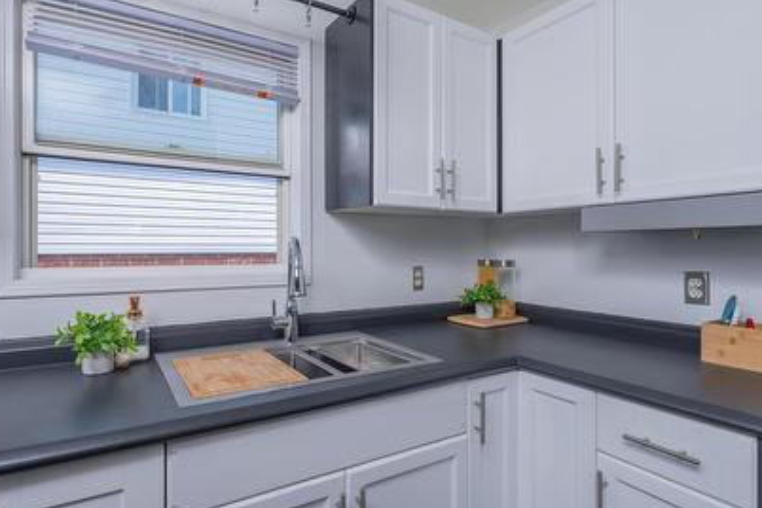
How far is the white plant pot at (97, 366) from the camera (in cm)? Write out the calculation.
Opposite edges: (80, 365), (114, 363)
Actual size ≈ 9.9 cm
Size in pixels = √((114 − 80)² + (365 − 363)²) = 34 px
Focal length ≈ 420 px
Distance = focal length × actual size / size in pixels = 420 × 9.9 / 34 = 122.3 cm
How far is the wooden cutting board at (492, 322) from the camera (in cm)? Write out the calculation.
Opposite edges: (447, 320), (527, 322)
Actual size ≈ 37.6 cm
Size in pixels = √((527 − 447)² + (322 − 320)²) = 80 px
Distance = focal length × actual size / size in pixels = 420 × 37.6 / 80 = 197.4 cm
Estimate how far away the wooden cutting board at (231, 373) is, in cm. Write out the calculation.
Opposite edges: (182, 383), (293, 367)
Actual size ≈ 32.3 cm
Size in pixels = √((293 − 182)² + (383 − 367)²) = 112 px
Distance = focal length × actual size / size in pixels = 420 × 32.3 / 112 = 121.1 cm
